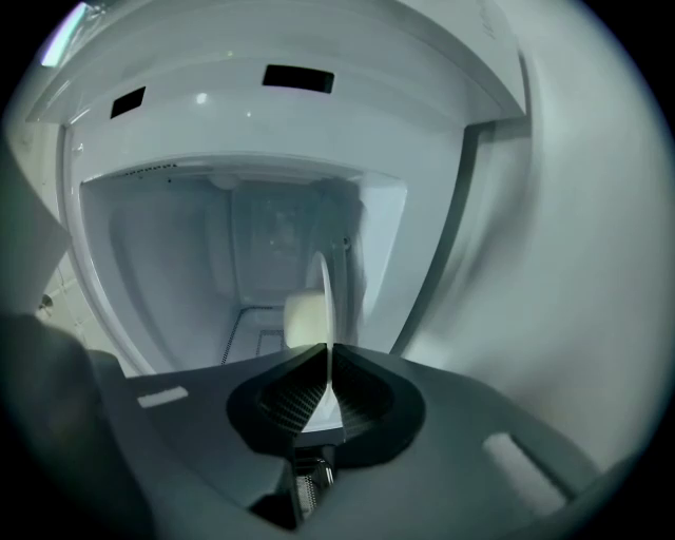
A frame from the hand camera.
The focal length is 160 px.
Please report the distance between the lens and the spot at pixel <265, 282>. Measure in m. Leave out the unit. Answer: 0.362
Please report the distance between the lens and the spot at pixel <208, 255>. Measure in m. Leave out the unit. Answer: 0.254
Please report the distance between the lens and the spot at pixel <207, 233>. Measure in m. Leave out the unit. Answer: 0.242
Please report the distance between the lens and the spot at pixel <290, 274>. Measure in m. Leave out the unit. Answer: 0.363
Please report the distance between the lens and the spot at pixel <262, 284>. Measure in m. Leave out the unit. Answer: 0.363
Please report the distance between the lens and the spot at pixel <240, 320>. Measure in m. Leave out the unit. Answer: 0.341
